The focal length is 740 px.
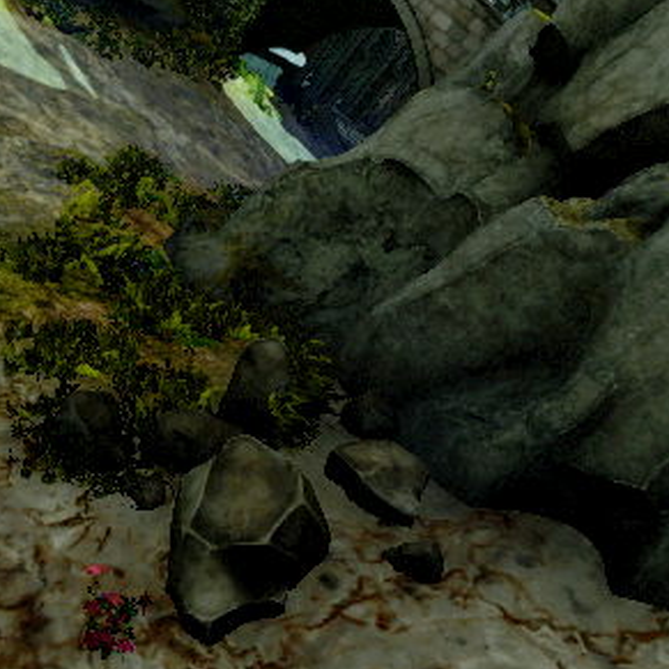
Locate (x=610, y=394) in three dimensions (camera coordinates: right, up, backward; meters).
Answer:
(2.00, -0.41, -5.83)

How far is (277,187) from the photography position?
10191 millimetres

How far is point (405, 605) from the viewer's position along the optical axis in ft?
17.2

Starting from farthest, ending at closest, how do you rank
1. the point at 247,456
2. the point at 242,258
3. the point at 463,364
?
the point at 242,258
the point at 463,364
the point at 247,456

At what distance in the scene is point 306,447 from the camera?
6549 mm

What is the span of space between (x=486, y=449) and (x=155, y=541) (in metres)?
2.72

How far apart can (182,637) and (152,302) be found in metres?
4.24

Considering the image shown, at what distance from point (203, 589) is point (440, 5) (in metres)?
18.8

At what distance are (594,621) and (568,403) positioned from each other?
1534 mm

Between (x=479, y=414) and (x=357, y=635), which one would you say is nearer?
(x=357, y=635)

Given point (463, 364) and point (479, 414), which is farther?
point (463, 364)

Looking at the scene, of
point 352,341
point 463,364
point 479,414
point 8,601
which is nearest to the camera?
point 8,601

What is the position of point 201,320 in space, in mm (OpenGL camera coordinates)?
(-1520, 175, -8071)

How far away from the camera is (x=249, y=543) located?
16.0ft

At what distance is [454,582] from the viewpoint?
5.47 meters

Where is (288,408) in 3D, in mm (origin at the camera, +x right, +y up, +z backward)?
(-422, -591, -6225)

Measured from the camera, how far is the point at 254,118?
21381mm

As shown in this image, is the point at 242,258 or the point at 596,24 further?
the point at 242,258

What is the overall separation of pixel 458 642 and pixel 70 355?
4.04 m

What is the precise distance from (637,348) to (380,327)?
7.30 ft

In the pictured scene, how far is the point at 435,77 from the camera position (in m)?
19.9

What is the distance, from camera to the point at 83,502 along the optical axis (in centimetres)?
537

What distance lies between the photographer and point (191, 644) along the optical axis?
4.62 meters
